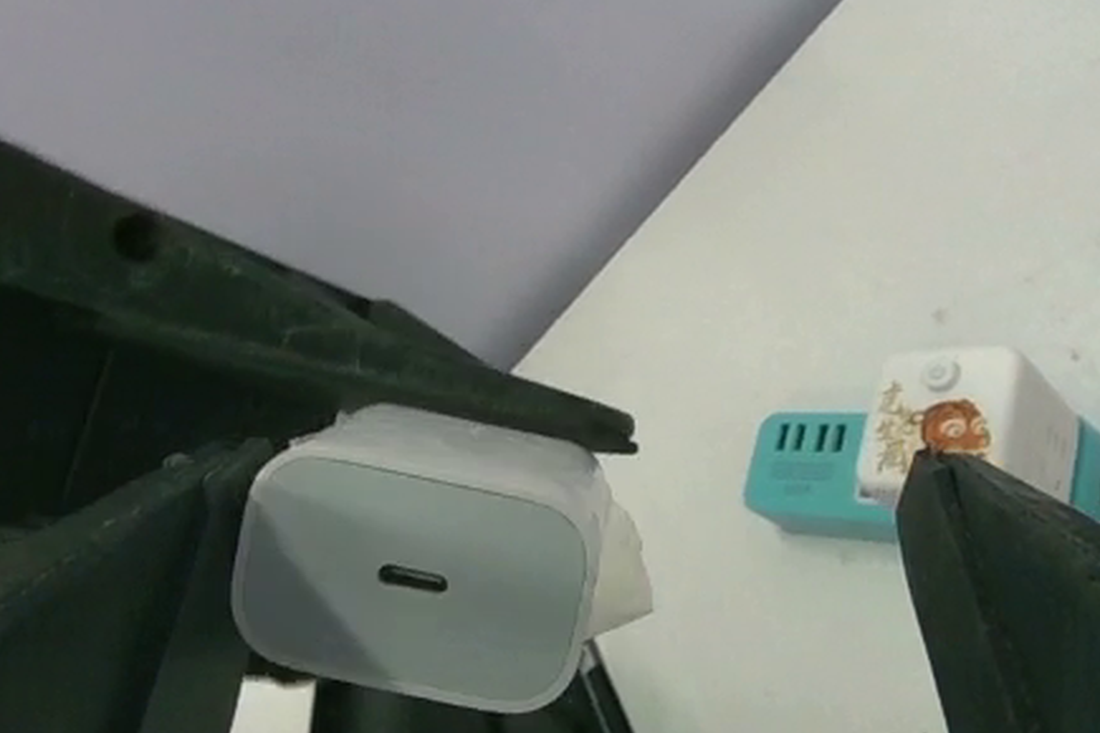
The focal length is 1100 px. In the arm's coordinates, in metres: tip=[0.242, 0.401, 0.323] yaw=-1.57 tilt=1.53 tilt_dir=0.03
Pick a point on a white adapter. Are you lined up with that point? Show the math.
White adapter: pixel (436, 567)
Where the gripper would land, going straight down: (589, 471)
Gap right in the picture ≈ -0.004 m
Gap up in the picture ≈ -0.021 m
Picture right, in the arm's axes = (cos(yaw), sin(yaw)) = (cos(-1.57), sin(-1.57)) = (0.001, -1.000)
Picture up, in the arm's axes = (-sin(yaw), cos(yaw)) = (1.000, 0.001)
Move = gap right · picture right + gap up · picture up = -0.004 · (0.001, -1.000) + (-0.021) · (1.000, 0.001) = (-0.021, 0.004) m
New position = tip + move = (0.242, 0.401) + (-0.021, 0.004) = (0.221, 0.405) m
Distance to move = √((-0.021)² + 0.004²) = 0.021 m
Lined up (within 0.02 m)? 0.021 ≥ 0.02, so no
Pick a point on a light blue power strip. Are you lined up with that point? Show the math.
Light blue power strip: pixel (802, 471)
Where the gripper would land, going straight down: (589, 471)
Gap right in the picture ≈ -0.131 m (as if seen from straight overhead; perspective puts the point's pixel right of the landing spot)
Gap up in the picture ≈ 0.173 m
Picture right, in the arm's axes = (cos(yaw), sin(yaw)) = (cos(-1.57), sin(-1.57)) = (0.001, -1.000)
Picture up, in the arm's axes = (-sin(yaw), cos(yaw)) = (1.000, 0.001)
Move = gap right · picture right + gap up · picture up = -0.131 · (0.001, -1.000) + 0.173 · (1.000, 0.001) = (0.173, 0.131) m
New position = tip + move = (0.242, 0.401) + (0.173, 0.131) = (0.415, 0.532) m
Distance to move = √(0.173² + 0.131²) = 0.217 m
Lined up (within 0.02 m)? 0.217 ≥ 0.02, so no
